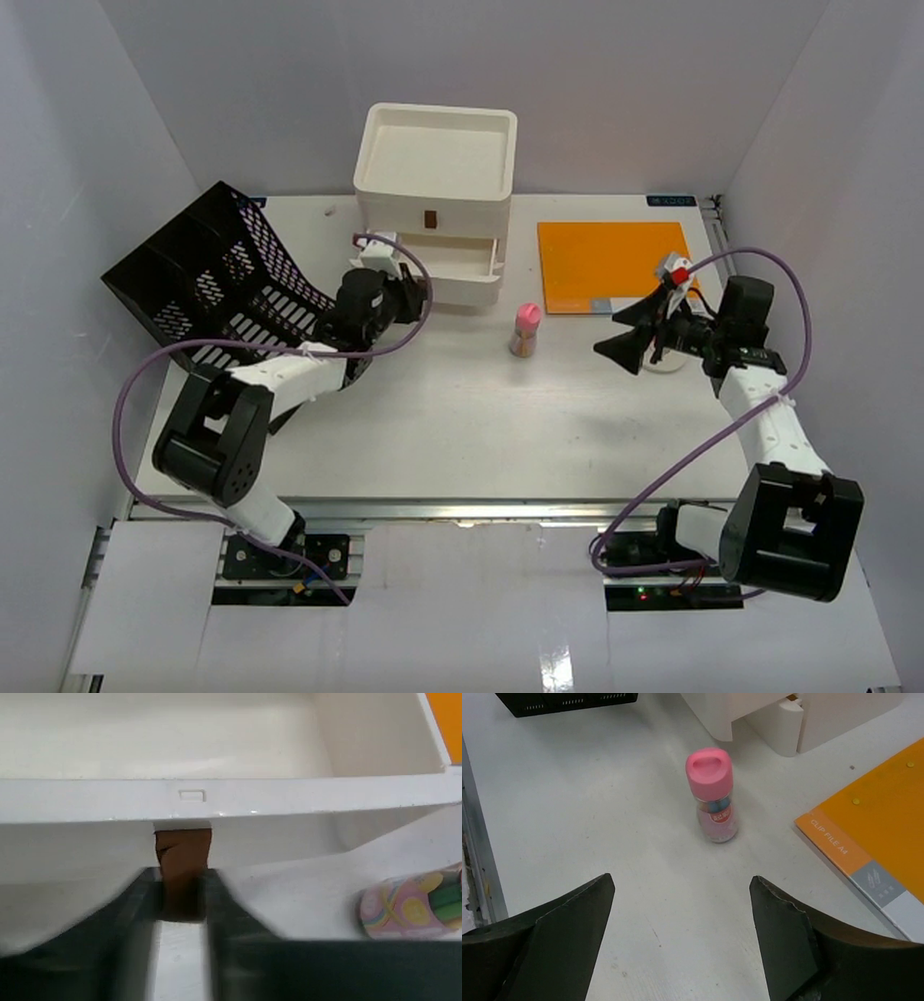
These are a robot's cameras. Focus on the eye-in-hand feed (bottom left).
<question>How far away from the fingertips is the brown handle @ [182, 874] (centimeters)? Roughly is fine. Format: JSON</question>
<answer>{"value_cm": 1}</answer>
